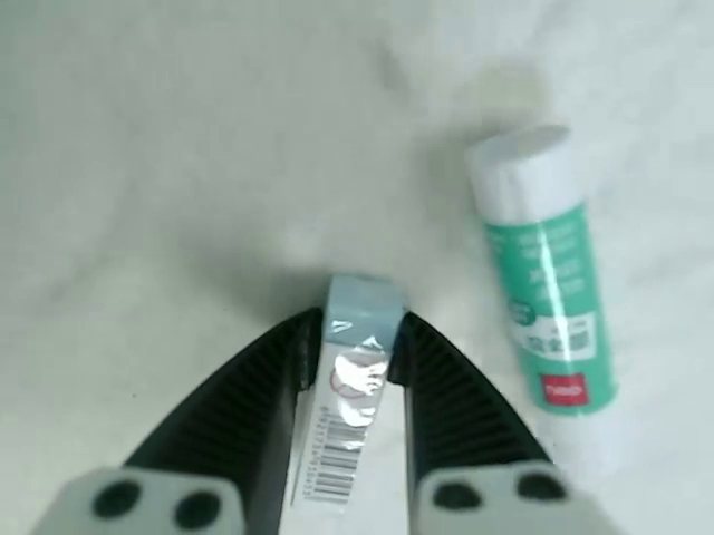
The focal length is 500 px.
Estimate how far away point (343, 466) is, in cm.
13.1
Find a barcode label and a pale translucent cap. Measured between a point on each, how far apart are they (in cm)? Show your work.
Barcode label: pixel (338, 443), depth ~ 12.8 cm
Pale translucent cap: pixel (524, 183), depth ~ 10.8 cm
Gap across the image ~ 7.5 cm
Depth gap = 12.8 - 10.8 = 2.0 cm
Total distance = sqrt(gap across the image**2 + depth gap**2) = sqrt(7.5**2 + 2.0**2) = 7.8 cm
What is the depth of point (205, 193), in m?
0.120
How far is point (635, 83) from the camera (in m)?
0.112
